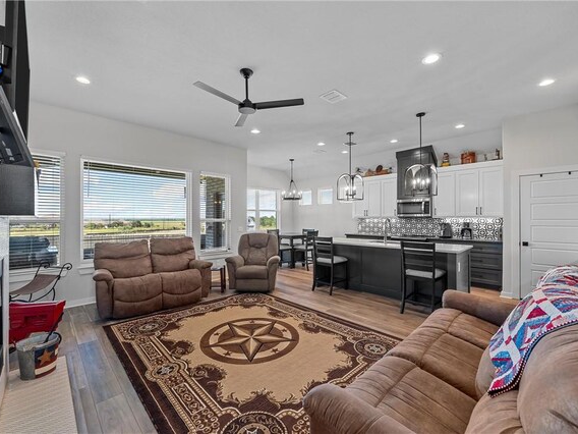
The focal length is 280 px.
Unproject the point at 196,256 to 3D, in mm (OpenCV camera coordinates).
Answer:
(-1791, 758, 5468)

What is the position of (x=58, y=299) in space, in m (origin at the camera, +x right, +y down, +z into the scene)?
(-3.26, 1.16, 3.96)

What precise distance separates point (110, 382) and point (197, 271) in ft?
6.62

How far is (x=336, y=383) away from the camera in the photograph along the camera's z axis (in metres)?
2.20

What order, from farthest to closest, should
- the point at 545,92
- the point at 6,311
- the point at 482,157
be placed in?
the point at 482,157
the point at 545,92
the point at 6,311

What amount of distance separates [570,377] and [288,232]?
8412 millimetres

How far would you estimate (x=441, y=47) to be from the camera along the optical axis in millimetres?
2610

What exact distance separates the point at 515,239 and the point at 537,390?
4625 millimetres

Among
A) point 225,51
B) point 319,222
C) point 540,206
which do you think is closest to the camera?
point 225,51

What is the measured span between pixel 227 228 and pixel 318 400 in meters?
5.18

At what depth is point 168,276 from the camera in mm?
3871

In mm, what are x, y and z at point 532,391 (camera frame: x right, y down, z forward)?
(675, 484, 793)

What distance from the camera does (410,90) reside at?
11.5 feet

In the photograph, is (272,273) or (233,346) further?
(272,273)

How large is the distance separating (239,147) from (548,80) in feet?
16.4

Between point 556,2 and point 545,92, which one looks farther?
point 545,92

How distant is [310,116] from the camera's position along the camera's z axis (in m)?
4.36

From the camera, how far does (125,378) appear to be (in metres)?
2.27

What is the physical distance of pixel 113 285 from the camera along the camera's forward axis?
348cm

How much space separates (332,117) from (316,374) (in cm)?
357

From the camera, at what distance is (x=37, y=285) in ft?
10.6

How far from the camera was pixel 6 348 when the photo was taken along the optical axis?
1982 mm
